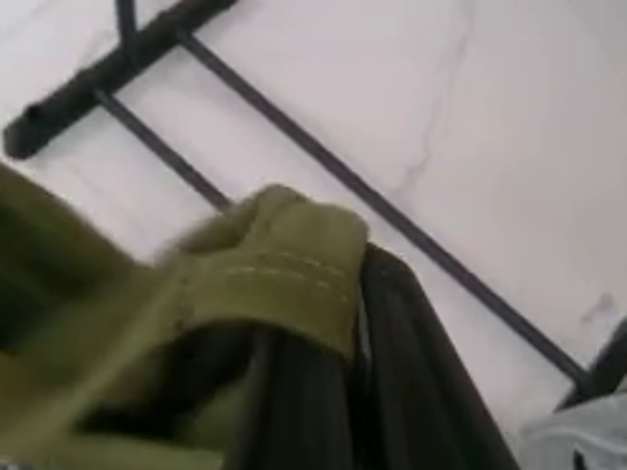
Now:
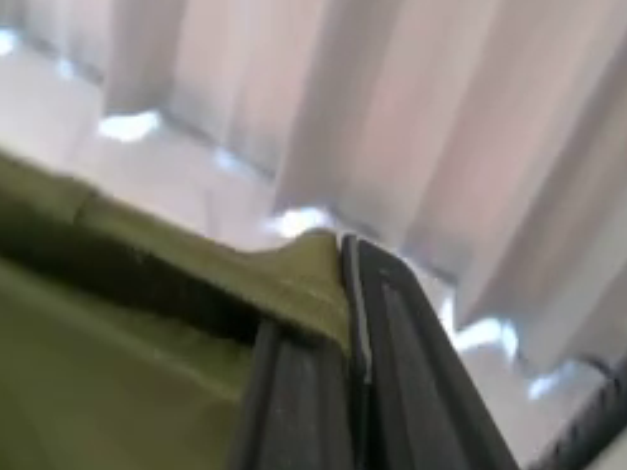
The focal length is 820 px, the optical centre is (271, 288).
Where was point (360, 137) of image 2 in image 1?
out of view
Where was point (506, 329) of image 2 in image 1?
out of view
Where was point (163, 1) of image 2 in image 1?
out of view
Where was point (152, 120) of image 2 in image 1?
out of view
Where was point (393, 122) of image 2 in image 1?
out of view
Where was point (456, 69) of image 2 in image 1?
out of view
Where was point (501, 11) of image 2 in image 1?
out of view
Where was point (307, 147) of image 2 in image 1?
out of view
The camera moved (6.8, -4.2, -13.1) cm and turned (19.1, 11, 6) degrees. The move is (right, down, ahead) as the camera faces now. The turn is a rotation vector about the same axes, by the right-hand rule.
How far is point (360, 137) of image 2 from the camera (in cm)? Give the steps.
Same point in image 1: out of view, so can't triangulate
Depth ≈ 146.0 cm
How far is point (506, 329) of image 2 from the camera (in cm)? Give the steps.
Same point in image 1: out of view, so can't triangulate
Depth ≈ 145.0 cm
